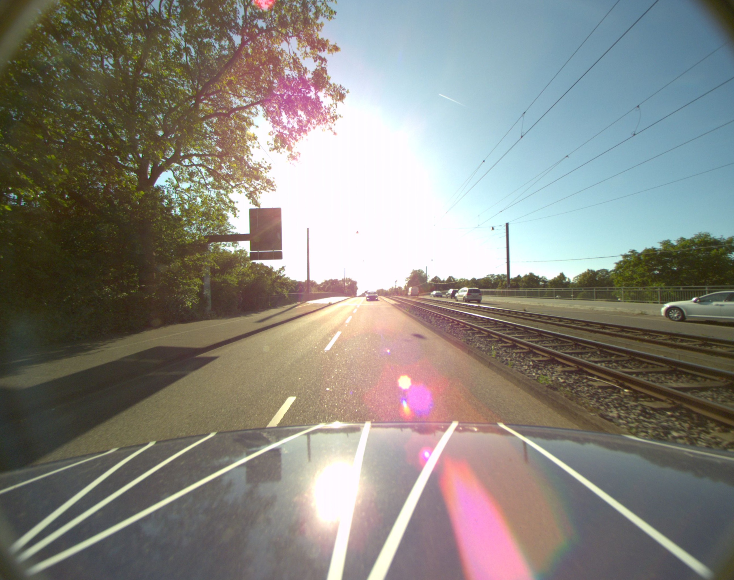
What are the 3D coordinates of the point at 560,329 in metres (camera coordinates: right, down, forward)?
(6.66, 1.26, 8.94)

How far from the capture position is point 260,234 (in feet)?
47.4

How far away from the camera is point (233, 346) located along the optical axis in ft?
27.2

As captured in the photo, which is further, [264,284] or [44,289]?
[264,284]

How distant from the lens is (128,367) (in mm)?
5623

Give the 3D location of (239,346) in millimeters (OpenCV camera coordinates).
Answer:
(-4176, 1745, 8336)

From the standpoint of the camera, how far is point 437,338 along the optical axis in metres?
8.13

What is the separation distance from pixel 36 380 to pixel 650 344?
45.2 ft

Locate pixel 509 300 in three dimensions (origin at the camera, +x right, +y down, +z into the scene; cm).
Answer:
(1635, 93, 2983)

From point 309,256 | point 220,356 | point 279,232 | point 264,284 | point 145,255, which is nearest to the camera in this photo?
point 220,356

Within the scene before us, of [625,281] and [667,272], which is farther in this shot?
[625,281]

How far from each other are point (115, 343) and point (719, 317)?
22.1m

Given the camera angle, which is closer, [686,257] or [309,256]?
[686,257]

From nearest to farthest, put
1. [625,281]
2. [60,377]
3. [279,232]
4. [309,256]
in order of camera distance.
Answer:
[60,377], [279,232], [625,281], [309,256]

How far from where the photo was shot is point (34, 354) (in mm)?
6600

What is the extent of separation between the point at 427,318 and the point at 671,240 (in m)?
27.4

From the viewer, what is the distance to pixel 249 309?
2032cm

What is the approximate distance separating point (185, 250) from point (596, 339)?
16.1 metres

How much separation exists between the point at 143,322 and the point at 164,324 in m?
0.99

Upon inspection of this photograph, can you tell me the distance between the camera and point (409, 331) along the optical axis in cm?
1002

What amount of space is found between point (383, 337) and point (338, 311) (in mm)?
12128

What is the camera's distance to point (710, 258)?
19.4 metres

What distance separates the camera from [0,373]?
16.8 feet
